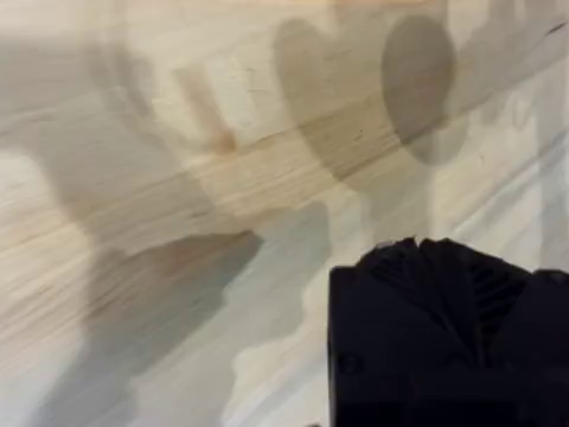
In camera coordinates, pixel x=548, y=228 has a depth of four hundred seventy-four millimetres.
In camera coordinates, pixel x=193, y=268 has a depth of two hundred thirty-one millimetres.
In camera coordinates, pixel x=145, y=272 has a depth of two hundred seventeen millimetres.
In camera coordinates, pixel x=366, y=191 has a depth of two hundred ninety-eight millimetres.
In camera coordinates, pixel x=456, y=260 has a depth of one hundred sixty-seven millimetres.
In camera coordinates, pixel x=21, y=316 has a depth of one hundred ninety-one millimetres.
